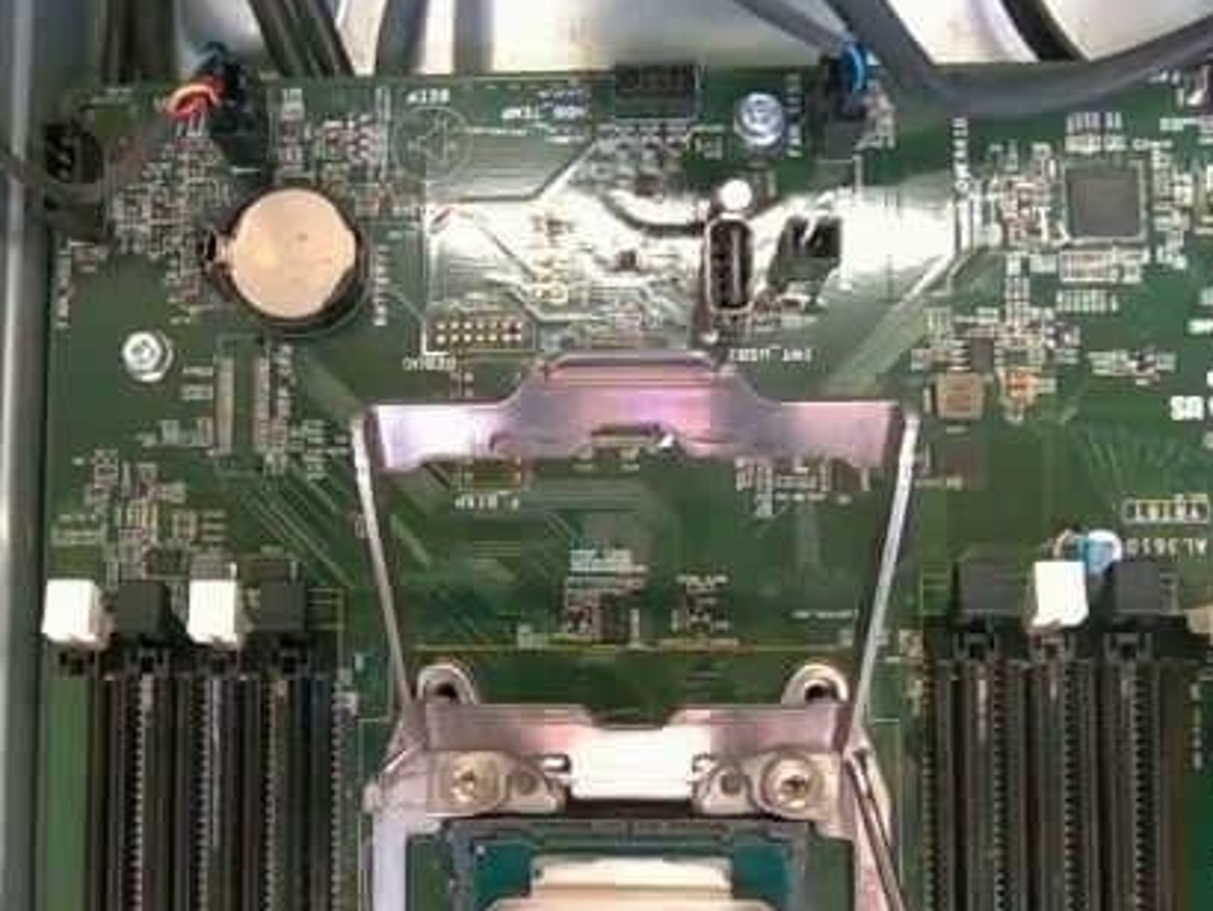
object width the chip at (1105, 190): 0.01 m
the chip at (1105, 190) camera distance: 0.18 m
